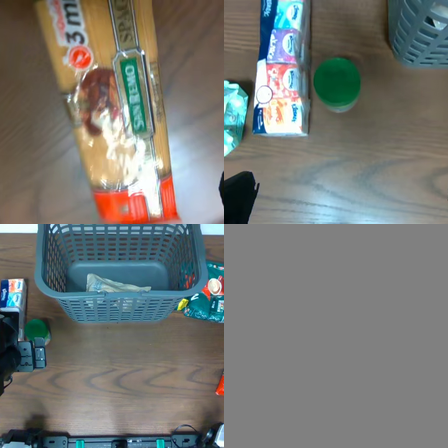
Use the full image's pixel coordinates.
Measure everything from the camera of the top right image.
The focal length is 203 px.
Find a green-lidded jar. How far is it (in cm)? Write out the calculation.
Pixel: (337, 83)
Opposite edges: (314, 85), (360, 85)
Span in the image = 360 - 314 = 46 px
Physical span: about 6.4 cm
Distance from the camera = focal length * physical span / span in the image = 203 * 6.4 / 46 = 28.2 cm
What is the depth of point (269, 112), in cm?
29.5
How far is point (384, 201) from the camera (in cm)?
33.5
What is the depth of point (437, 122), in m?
0.357
